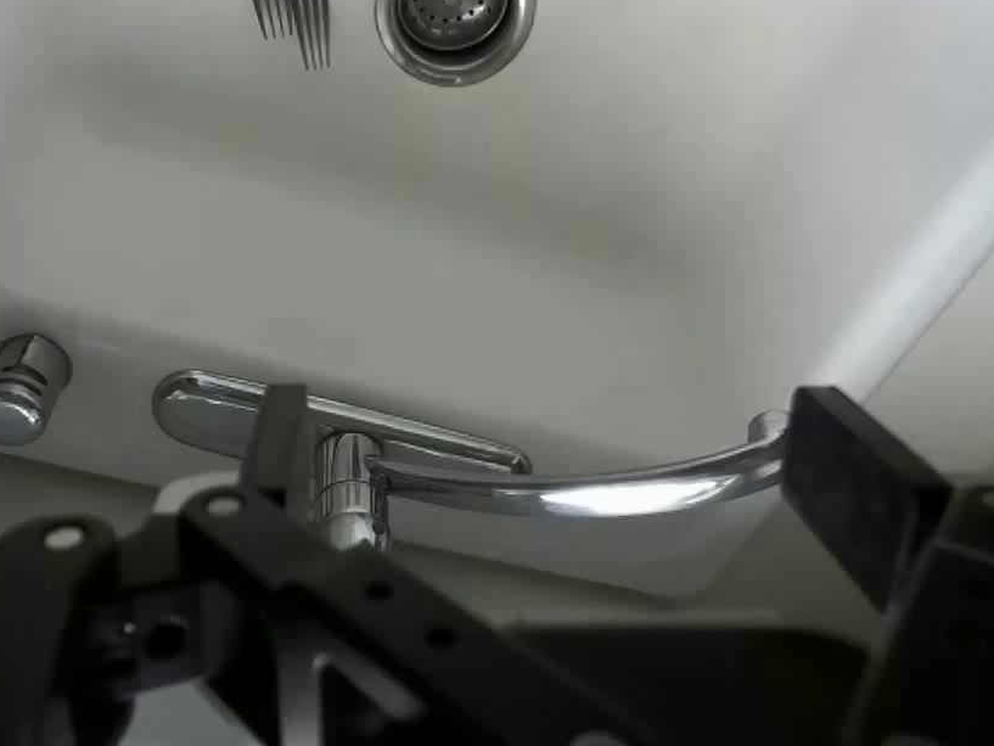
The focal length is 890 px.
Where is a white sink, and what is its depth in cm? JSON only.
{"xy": [179, 208], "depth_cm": 65.5}
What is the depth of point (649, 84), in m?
0.666
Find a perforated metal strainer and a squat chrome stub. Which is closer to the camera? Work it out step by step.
Perforated metal strainer: at (451, 4), depth ≈ 63.6 cm
Squat chrome stub: at (24, 387), depth ≈ 50.8 cm
Comparison: 50.8 < 63.6
Closer: squat chrome stub
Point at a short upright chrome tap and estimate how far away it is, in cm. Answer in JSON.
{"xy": [349, 493], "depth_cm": 53.6}
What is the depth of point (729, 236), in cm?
71.5
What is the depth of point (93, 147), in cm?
64.3
